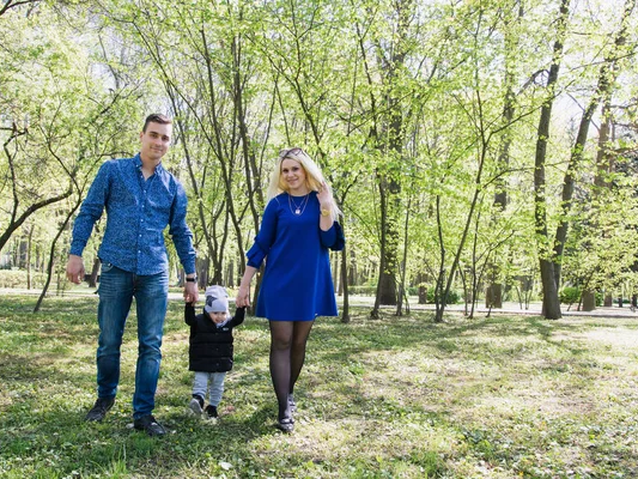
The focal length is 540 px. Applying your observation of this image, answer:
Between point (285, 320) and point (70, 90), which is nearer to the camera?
point (285, 320)

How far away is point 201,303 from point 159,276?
14750 mm

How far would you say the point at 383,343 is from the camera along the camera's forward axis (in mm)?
9197

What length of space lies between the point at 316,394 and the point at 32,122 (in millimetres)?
9575

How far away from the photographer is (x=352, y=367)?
6.82 m

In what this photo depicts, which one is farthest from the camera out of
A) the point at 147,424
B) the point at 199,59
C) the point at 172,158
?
the point at 172,158

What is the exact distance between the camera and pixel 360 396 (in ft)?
17.4

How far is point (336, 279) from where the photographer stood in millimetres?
48326

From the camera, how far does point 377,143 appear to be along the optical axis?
423 inches

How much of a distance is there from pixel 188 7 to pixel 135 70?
4318mm

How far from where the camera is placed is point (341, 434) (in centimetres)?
398

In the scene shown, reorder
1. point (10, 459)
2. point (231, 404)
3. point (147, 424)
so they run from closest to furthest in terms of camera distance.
point (10, 459) < point (147, 424) < point (231, 404)

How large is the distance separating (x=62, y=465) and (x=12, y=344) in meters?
5.13

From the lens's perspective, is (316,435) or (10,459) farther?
(316,435)

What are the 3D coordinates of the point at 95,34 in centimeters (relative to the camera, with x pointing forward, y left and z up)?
(1710, 717, 657)

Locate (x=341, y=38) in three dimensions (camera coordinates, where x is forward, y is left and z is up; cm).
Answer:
(1054, -44, 392)

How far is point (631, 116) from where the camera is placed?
43.3 feet

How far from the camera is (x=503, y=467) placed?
3572 mm

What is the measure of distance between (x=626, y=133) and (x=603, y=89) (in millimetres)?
23575

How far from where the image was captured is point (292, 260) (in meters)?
3.98

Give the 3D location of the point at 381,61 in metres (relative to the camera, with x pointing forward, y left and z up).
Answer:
(13.58, -1.56, 4.47)

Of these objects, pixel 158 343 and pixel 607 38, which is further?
pixel 607 38

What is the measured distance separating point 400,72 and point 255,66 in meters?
2.95
